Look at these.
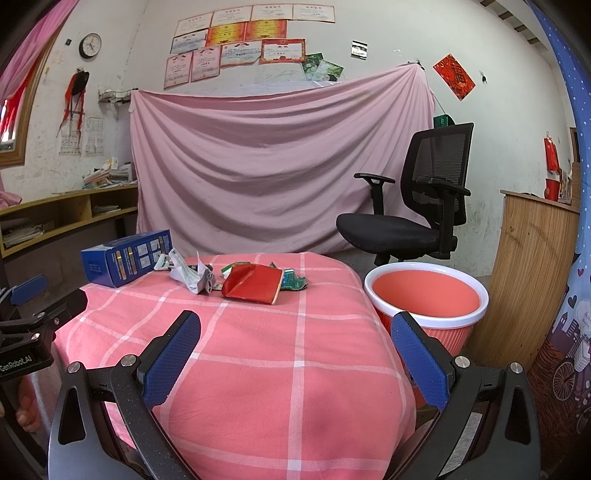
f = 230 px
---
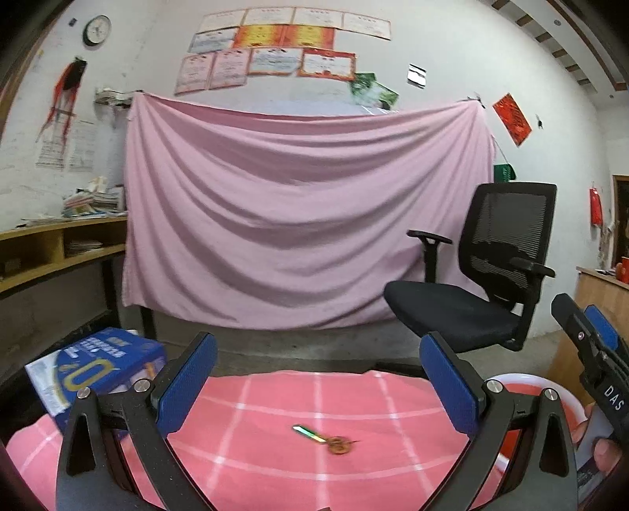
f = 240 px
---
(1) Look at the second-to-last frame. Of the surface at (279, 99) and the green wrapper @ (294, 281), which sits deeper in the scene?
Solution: The surface at (279, 99)
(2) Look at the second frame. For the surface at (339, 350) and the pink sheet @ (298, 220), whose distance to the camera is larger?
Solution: The surface at (339, 350)
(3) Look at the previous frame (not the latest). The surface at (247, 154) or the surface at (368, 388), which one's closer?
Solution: The surface at (368, 388)
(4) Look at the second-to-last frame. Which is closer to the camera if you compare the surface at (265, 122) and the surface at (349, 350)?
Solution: The surface at (349, 350)
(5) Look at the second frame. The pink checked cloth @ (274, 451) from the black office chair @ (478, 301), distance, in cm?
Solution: 83.2 cm
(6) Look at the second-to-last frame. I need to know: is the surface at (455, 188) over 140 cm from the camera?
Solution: No
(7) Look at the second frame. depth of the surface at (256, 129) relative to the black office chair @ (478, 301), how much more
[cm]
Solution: 17.3 cm
